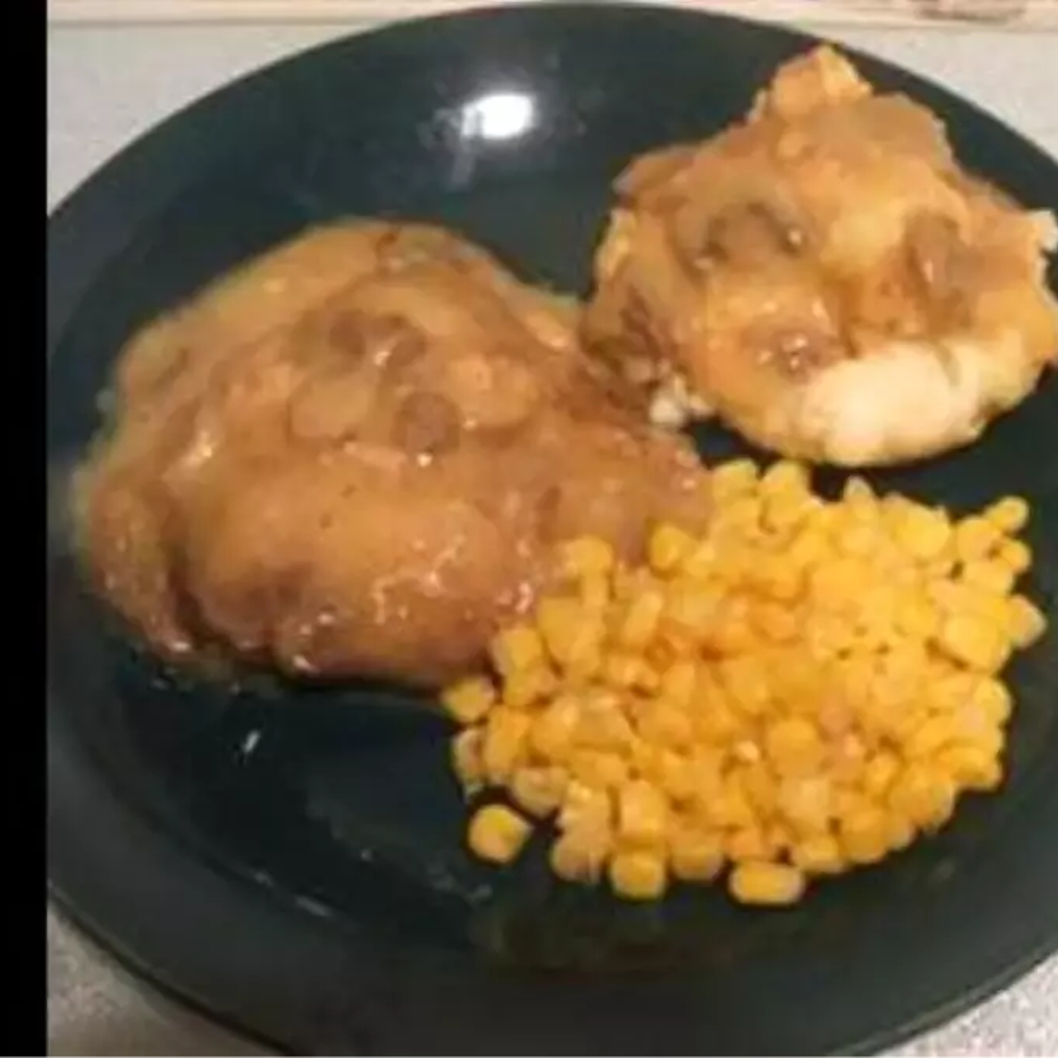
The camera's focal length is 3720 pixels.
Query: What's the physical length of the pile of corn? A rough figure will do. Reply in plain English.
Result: I make the pile of corn about 0.14 meters.
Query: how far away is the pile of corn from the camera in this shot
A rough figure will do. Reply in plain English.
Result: The pile of corn sits about 0.85 meters away.
